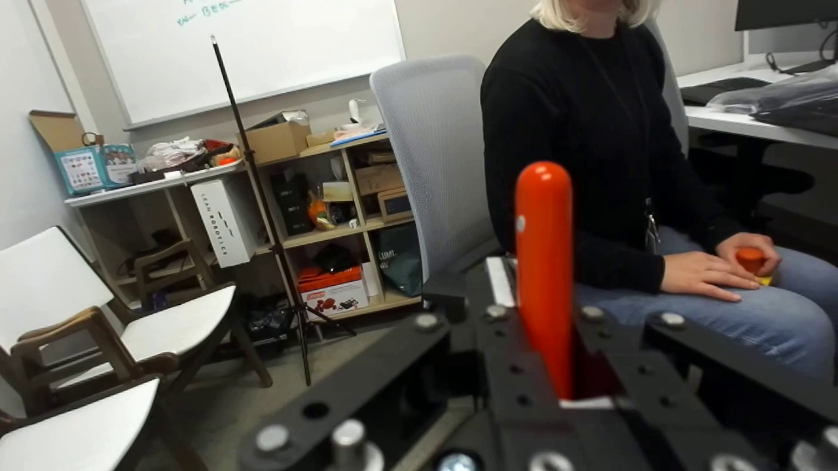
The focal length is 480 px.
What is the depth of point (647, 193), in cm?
97.1
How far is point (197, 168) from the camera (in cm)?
195.3
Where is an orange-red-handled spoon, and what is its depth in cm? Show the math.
Pixel: (545, 262)
Edges: (517, 280), (573, 280)
Size in pixels = 573 − 517 = 56 px
True size ≈ 1.4 cm
Distance from the camera = focal length × true size ÷ size in pixels = 480 × 1.4 ÷ 56 = 12.0 cm
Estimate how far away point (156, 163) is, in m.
2.00
